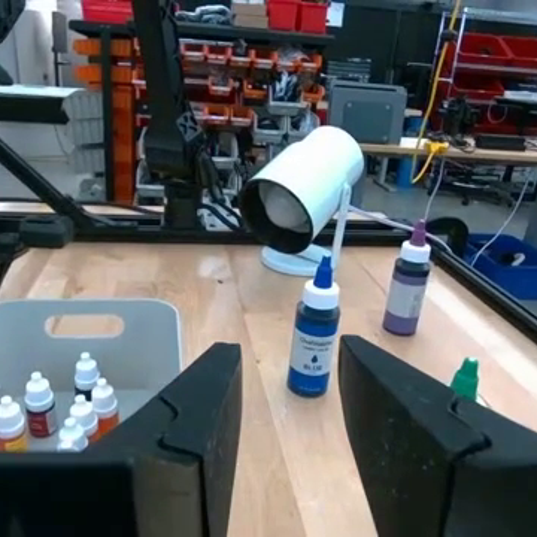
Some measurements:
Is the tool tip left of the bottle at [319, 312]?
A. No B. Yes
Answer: B. Yes
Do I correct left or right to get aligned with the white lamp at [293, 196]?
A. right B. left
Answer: A. right
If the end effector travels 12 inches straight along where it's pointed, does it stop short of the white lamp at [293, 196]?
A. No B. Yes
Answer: B. Yes
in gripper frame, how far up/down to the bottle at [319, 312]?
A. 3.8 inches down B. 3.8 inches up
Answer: A. 3.8 inches down
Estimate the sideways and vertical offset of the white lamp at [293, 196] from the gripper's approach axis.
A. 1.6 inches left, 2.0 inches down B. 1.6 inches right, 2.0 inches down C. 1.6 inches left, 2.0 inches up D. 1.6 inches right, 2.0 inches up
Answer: B. 1.6 inches right, 2.0 inches down
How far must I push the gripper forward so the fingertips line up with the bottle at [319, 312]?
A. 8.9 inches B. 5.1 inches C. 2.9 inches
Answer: A. 8.9 inches
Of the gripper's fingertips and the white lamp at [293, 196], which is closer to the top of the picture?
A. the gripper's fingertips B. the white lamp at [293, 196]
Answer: B. the white lamp at [293, 196]
